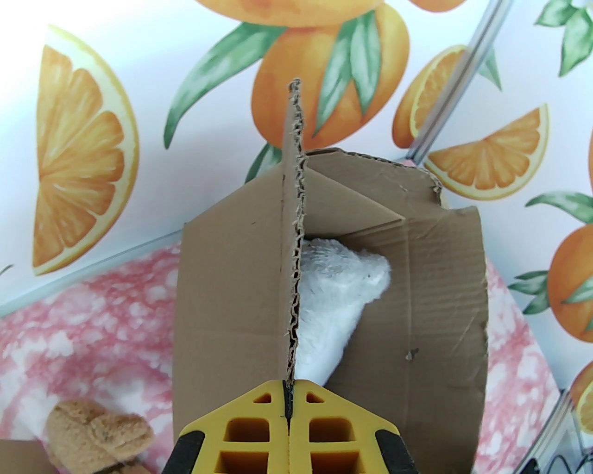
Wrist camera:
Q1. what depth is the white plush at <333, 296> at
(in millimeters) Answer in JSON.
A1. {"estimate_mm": 187}

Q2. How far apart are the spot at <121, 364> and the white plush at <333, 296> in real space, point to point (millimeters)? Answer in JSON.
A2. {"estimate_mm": 329}

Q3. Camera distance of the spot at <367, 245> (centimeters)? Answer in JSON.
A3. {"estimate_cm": 26}

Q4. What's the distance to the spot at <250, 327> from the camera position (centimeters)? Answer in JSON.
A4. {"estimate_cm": 13}

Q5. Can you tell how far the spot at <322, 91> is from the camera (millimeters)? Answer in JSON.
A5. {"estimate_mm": 393}

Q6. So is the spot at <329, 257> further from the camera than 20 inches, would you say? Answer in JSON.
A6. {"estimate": false}

